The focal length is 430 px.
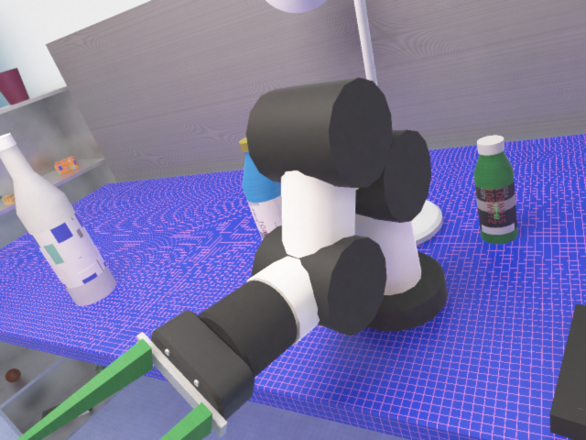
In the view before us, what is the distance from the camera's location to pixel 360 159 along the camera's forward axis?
0.365 metres

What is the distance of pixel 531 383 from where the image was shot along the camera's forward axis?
0.386 metres

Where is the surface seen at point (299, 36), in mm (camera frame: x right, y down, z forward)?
(15, -403, 951)

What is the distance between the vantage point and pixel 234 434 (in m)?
1.289

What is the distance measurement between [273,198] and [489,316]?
0.306 metres

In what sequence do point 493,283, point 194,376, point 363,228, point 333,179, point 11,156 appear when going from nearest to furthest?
point 194,376 < point 333,179 < point 363,228 < point 493,283 < point 11,156

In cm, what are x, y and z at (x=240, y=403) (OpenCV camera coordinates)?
(-3.9, 13.6, 32.1)

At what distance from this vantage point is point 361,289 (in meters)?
0.400

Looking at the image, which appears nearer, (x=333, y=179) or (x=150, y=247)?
(x=333, y=179)

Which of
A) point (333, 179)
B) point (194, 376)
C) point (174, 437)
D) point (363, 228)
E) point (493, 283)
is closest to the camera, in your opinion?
point (174, 437)

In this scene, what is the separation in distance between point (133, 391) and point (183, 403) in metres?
0.249

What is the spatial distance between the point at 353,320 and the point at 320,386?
0.102 m

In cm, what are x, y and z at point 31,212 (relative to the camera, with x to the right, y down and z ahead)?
(-40.7, -1.2, 67.3)

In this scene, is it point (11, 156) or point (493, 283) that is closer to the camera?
point (493, 283)

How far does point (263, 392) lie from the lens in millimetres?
475

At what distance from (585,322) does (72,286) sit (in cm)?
72.8

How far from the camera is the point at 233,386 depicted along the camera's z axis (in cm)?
30.6

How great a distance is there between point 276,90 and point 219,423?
28.8 centimetres

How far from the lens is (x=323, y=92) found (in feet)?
1.149

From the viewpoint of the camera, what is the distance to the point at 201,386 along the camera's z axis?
30.4 centimetres

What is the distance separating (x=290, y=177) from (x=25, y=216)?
51.0 centimetres

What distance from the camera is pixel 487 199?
54.4 centimetres
